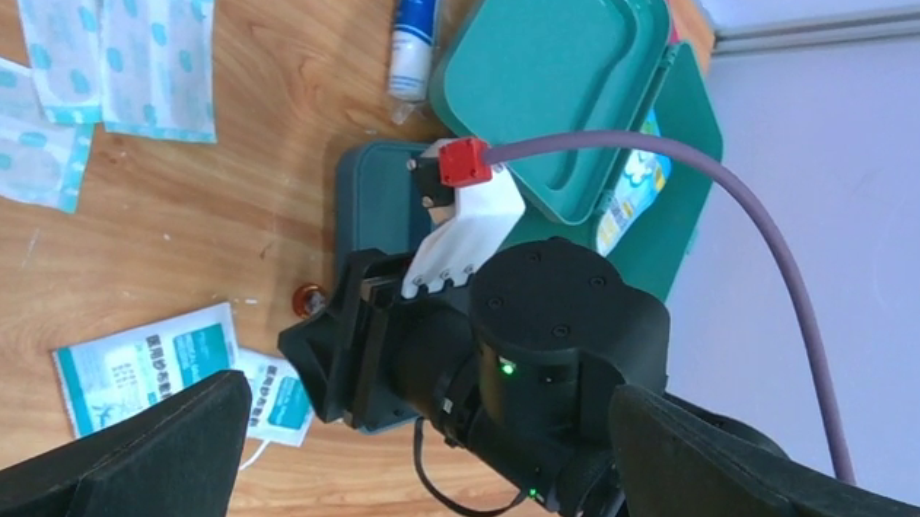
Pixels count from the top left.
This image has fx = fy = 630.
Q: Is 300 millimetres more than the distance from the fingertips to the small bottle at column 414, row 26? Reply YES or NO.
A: NO
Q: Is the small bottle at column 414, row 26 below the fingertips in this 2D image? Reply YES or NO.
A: NO
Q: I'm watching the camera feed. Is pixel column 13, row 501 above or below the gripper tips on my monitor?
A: below
